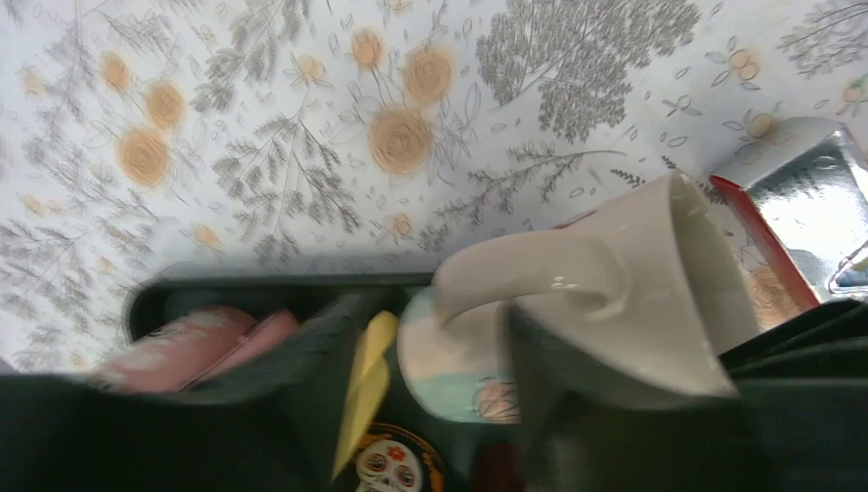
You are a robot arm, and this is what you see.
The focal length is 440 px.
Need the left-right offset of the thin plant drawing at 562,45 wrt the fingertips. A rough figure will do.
7 cm to the right.

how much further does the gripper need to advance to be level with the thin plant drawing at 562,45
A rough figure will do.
16 cm.

